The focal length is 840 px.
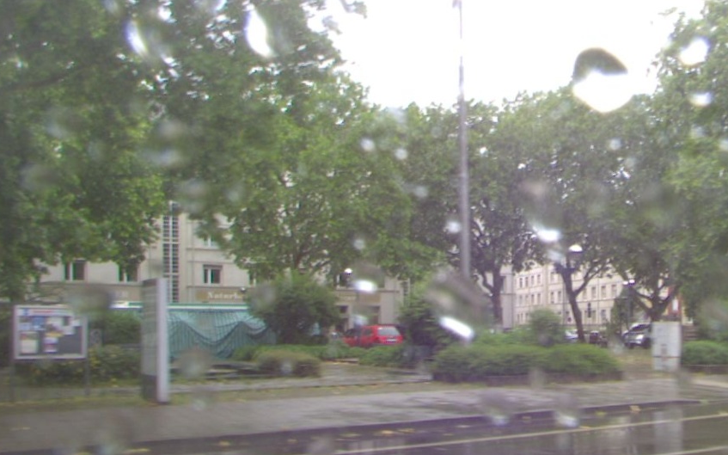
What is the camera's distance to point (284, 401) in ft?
58.6

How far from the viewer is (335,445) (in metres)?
13.7

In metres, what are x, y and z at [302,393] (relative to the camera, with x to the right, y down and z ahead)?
(-1.41, 3.77, 20.11)

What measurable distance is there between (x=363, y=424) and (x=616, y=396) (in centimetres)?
683

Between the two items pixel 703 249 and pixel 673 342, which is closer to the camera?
pixel 673 342

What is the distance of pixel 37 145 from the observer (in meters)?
27.7

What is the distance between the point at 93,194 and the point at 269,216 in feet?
32.8

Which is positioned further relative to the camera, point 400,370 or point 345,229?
point 345,229

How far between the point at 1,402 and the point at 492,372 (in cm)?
1101

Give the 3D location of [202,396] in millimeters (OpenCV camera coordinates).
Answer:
(-3737, 3822, 20325)

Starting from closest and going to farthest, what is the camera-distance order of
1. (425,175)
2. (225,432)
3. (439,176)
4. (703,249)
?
(225,432), (703,249), (439,176), (425,175)

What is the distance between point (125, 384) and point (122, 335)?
44.6 ft

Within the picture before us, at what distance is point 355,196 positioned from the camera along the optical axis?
1875 inches

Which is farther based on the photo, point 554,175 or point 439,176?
point 554,175

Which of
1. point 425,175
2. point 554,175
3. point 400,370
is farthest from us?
point 425,175

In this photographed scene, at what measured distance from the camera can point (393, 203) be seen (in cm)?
5071

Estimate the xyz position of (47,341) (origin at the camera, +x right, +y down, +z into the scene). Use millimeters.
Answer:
(-6436, 2326, 18466)

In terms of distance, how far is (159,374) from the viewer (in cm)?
1688

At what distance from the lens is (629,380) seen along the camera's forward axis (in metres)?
23.2

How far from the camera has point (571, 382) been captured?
21963 mm

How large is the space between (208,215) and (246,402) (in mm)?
6346

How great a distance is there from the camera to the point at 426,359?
27040mm

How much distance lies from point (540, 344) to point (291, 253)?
3453 cm
